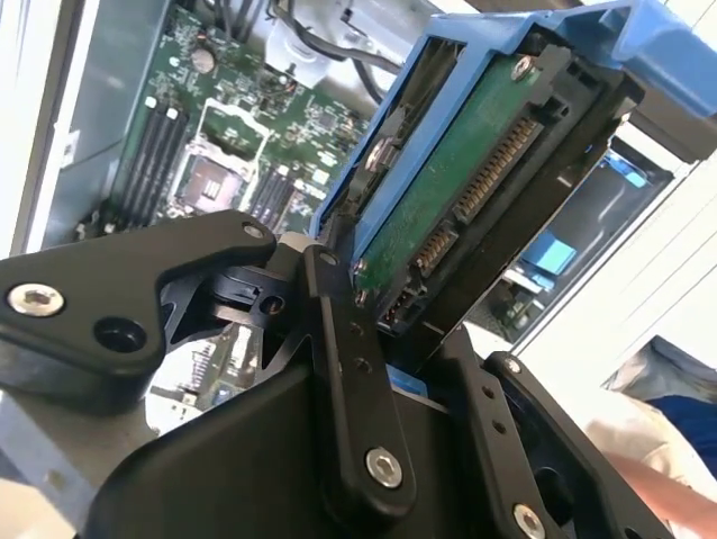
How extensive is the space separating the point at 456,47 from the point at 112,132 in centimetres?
38.5

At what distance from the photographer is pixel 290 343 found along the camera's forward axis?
3.97 inches

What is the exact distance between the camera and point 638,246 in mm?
554

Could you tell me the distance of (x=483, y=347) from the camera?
1.323ft

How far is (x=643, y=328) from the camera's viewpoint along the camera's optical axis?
63.6 cm

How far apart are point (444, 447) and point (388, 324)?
35 mm

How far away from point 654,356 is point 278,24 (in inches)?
42.65

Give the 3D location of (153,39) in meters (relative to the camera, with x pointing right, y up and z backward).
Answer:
(-0.188, 0.211, -0.403)

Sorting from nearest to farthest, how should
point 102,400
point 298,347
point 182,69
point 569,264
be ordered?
point 102,400
point 298,347
point 569,264
point 182,69

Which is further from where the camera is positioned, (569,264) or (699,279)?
(699,279)

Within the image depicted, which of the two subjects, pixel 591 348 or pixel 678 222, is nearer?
pixel 678 222

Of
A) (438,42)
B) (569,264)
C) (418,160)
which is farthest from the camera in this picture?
(569,264)

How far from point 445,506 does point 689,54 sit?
0.282ft

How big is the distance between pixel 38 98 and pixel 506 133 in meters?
0.34

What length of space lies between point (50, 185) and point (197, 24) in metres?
0.20

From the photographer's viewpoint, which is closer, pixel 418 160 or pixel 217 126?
pixel 418 160

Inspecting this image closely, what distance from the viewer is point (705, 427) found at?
0.99m

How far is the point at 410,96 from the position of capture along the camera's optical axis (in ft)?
0.51

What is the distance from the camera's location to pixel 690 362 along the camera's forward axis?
3.274 ft

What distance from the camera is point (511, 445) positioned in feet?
0.28

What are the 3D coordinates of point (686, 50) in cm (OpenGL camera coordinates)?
(5.5, 3.7, -7.4)

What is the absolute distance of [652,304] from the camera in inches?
24.18

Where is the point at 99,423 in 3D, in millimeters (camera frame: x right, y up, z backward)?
(-37, -22, -63)
